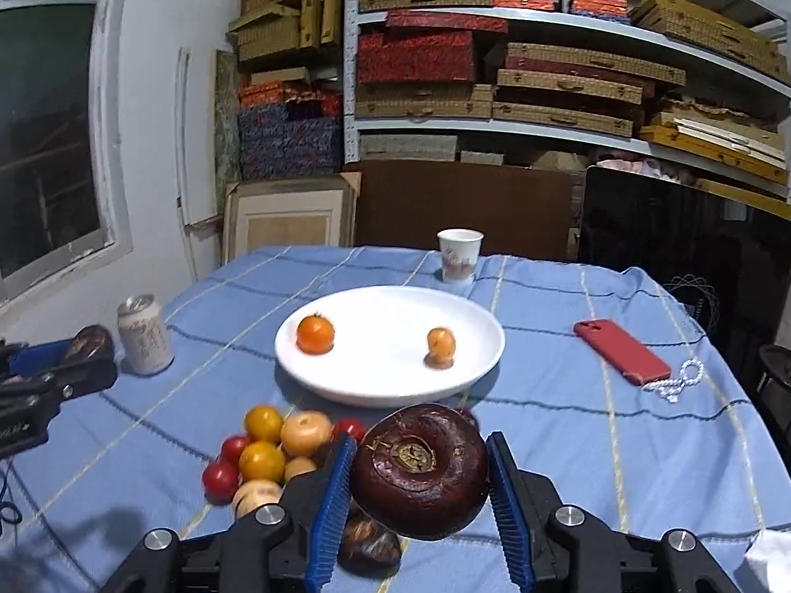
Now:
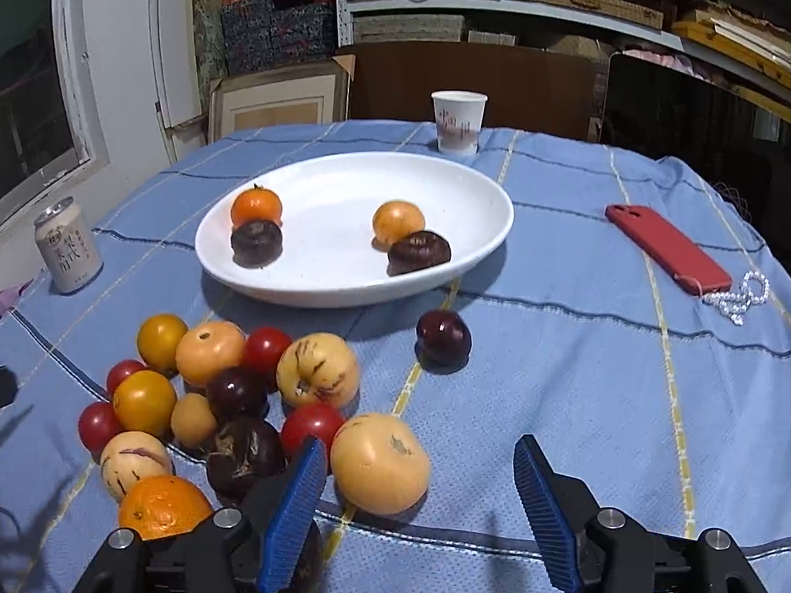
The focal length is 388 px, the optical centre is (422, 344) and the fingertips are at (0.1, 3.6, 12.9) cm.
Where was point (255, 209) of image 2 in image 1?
[317, 333]
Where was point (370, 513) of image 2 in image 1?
[418, 533]
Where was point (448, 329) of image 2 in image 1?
[464, 420]
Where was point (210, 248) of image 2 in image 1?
[287, 359]
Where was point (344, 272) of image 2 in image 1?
[388, 381]
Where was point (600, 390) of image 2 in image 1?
[564, 453]
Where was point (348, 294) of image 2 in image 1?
[396, 399]
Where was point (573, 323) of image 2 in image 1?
[546, 413]
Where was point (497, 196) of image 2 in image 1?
[491, 326]
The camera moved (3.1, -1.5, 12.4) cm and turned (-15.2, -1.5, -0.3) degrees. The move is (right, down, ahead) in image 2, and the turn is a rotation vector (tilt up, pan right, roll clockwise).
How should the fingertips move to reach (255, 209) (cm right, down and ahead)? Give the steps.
Same point in image 1: (317, 333)
Lens distortion: too large to triangulate
Depth by eye ≈ 28.4 cm
Right of the camera ≈ -13.7 cm
Down from the camera ≈ -11.1 cm
Offset = (right, down, depth) - fingertips = (-13.7, -11.1, 28.4) - (0.1, 3.6, 12.9) = (-13.8, -14.7, 15.5) cm
Would closing now pinch that exact spot? no
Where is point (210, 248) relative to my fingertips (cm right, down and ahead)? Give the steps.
Same point in image 1: (287, 359)
Lens distortion: too large to triangulate
Depth by eye ≈ 25.6 cm
Right of the camera ≈ -16.0 cm
Down from the camera ≈ -7.3 cm
Offset = (right, down, depth) - fingertips = (-16.0, -7.3, 25.6) - (0.1, 3.6, 12.9) = (-16.1, -10.9, 12.7) cm
Would closing now pinch that exact spot? no
